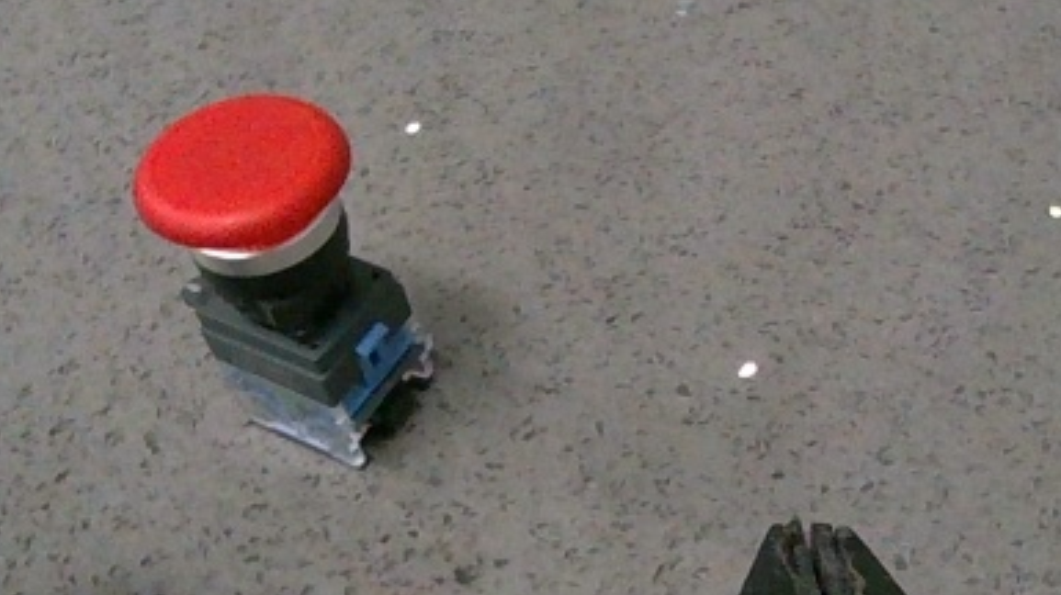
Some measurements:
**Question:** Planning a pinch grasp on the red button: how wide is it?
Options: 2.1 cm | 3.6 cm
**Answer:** 3.6 cm

